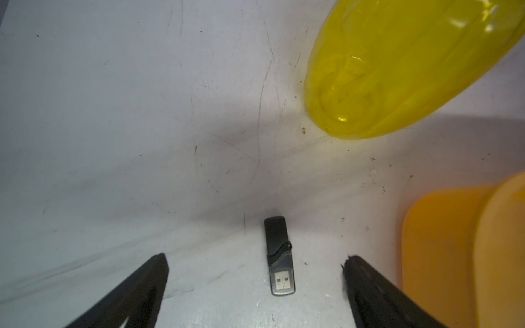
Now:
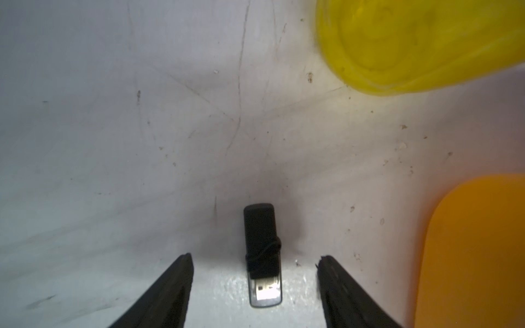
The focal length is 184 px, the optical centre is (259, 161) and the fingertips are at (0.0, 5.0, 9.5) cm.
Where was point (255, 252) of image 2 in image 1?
[272, 251]
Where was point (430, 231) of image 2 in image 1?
[403, 234]
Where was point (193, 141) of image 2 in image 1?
[229, 176]
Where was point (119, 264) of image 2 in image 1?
[178, 263]
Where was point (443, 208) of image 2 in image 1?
[409, 216]
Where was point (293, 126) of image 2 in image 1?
[295, 163]
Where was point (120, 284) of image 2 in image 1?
[178, 279]
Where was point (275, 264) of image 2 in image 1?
[288, 261]
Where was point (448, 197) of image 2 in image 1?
[412, 207]
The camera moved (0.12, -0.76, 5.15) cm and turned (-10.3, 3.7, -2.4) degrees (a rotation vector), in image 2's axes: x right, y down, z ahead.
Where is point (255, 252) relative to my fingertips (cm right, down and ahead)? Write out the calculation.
Match in image 1: (272, 251)
Lens distortion: small
Corrected for the turn = (272, 251) rotated by (10.3, -3.7, 2.4) degrees = (257, 213)
Disparity in y = 213 − 252 = -39 px
Pixels from centre = 213 − 161 = 52 px
Depth = (focal length × move down − pixels from centre × move ahead) ÷ disparity = (184 × (-0.76) − 52 × 5.15) ÷ (-39) = (-139.84 − 267.8) ÷ (-39) = -407.64 ÷ (-39) = 10.5 cm
Right of the camera ≈ -0.2 cm
Down from the camera ≈ 4.8 cm
From the fingertips = (right, down, depth) − fingertips = (-0.2, 4.8, 10.5) − (0.0, 5.0, 9.5) = (-0.2, -0.2, 1.0) cm
Between the fingers? maybe
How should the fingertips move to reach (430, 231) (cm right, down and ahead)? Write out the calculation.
Match in image 1: (403, 234)
Lens distortion: small
Corrected for the turn = (403, 234) rotated by (10.3, -3.7, 2.4) degrees = (376, 201)
Disparity in x = 376 − 430 = -54 px
Pixels from centre = 376 − 259 = 117 px
Depth = (focal length × move right − pixels from centre × move ahead) ÷ disparity = (184 × 0.12 − 117 × 5.15) ÷ (-54) = (22.08 − 602.55) ÷ (-54) = -580.47 ÷ (-54) = 10.7 cm
Right of the camera ≈ 10.0 cm
Down from the camera ≈ 3.8 cm
From the fingertips = (right, down, depth) − fingertips = (10.0, 3.8, 10.7) − (0.0, 5.0, 9.5) = (10.0, -1.2, 1.2) cm
Between the fingers? no
